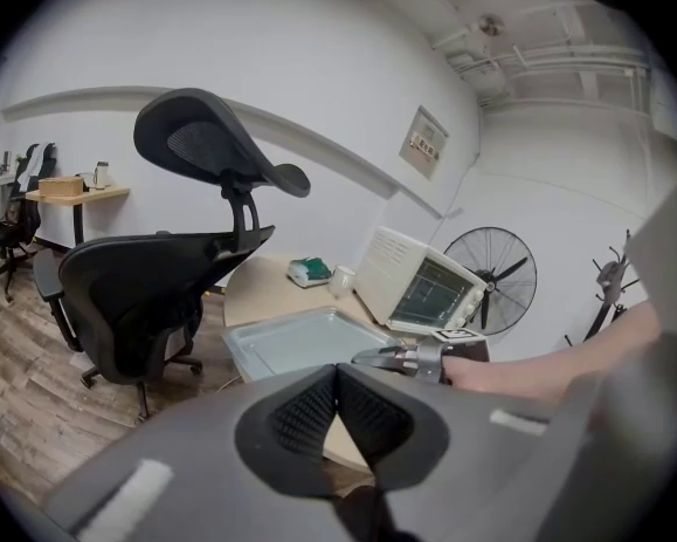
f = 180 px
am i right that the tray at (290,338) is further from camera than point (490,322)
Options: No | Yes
No
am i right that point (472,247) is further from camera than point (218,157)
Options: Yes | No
Yes
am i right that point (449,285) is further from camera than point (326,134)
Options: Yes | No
No
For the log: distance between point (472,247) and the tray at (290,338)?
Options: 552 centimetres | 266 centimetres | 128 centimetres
128 centimetres
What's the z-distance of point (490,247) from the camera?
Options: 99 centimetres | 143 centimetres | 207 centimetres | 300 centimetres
99 centimetres
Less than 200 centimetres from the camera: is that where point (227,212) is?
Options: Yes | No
Yes
